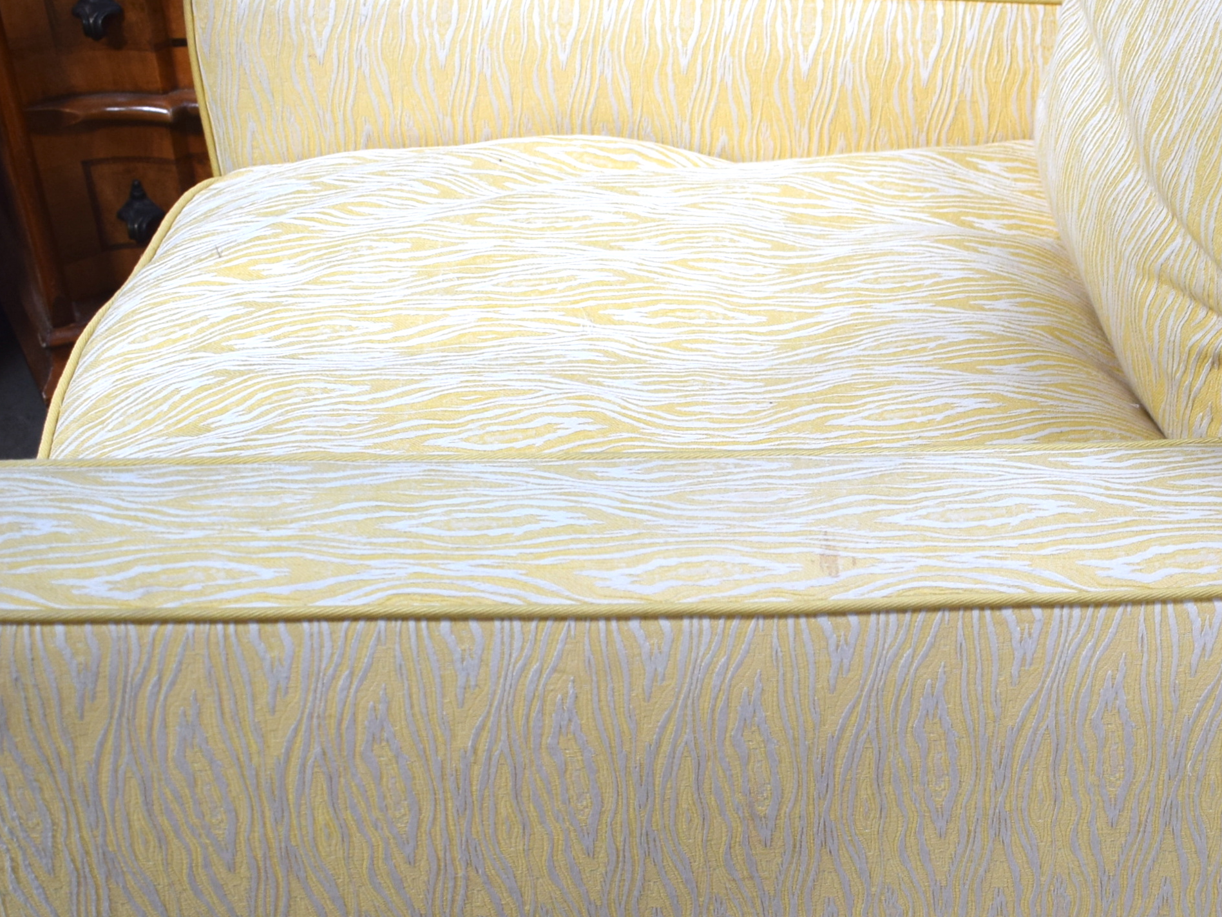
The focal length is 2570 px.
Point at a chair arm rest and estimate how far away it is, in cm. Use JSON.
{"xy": [612, 40], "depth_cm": 153.0}
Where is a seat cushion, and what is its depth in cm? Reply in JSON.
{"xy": [600, 311], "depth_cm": 137.3}
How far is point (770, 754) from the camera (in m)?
1.035
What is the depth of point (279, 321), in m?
1.350
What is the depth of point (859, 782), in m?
1.050
